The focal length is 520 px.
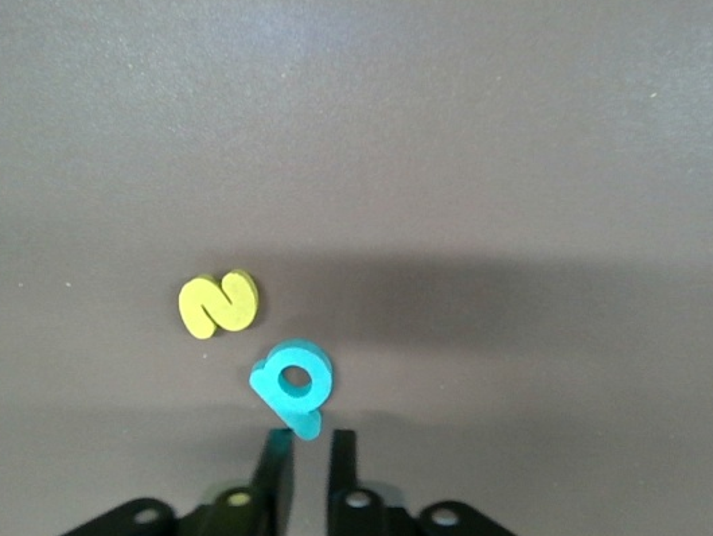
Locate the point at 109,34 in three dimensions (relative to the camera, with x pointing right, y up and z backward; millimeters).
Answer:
(-76, 72, -158)

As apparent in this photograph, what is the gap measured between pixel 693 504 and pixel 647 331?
0.073 metres

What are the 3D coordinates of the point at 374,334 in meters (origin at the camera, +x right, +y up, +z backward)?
(0.006, -0.023, -0.180)

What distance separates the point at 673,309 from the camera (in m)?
0.182

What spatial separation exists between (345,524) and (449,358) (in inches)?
3.38

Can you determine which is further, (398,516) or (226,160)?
(226,160)

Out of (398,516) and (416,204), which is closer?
(398,516)

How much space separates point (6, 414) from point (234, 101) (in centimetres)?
13.6

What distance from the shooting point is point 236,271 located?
6.61 inches

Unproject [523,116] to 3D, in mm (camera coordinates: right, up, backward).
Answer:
(54, 49, -167)

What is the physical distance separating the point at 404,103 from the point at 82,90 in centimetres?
10.1

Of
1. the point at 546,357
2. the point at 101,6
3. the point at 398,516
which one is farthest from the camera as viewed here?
the point at 546,357

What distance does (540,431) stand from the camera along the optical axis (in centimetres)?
18.9

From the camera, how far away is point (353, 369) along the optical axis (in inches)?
7.16

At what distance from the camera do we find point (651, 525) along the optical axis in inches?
7.81

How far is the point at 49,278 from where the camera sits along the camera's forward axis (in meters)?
0.171

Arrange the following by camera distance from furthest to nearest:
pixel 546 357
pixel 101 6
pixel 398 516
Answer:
pixel 546 357 → pixel 101 6 → pixel 398 516

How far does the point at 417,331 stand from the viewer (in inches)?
7.09

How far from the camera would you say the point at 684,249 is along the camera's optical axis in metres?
0.178

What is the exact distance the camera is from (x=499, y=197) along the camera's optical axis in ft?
0.565

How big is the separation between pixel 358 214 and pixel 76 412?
0.122 metres

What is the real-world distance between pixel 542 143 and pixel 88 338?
0.544 ft

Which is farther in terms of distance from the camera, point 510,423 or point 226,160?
point 510,423
